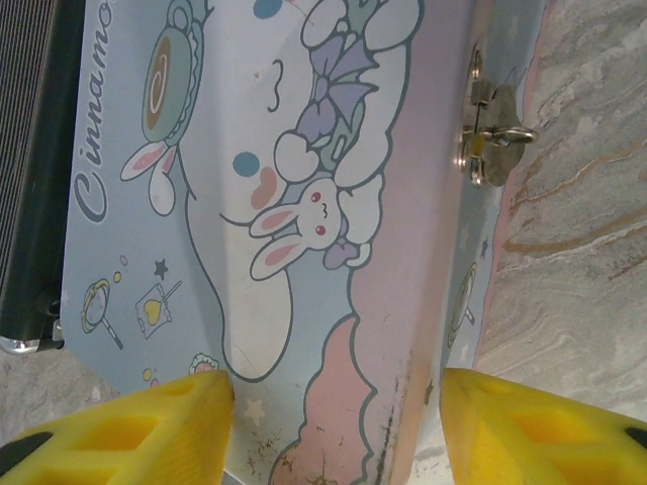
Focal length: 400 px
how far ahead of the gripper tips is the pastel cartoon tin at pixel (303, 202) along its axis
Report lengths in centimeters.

1.1 cm from the fingertips.

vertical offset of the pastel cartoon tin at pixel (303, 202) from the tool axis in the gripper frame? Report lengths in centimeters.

It's 4.3 cm up.

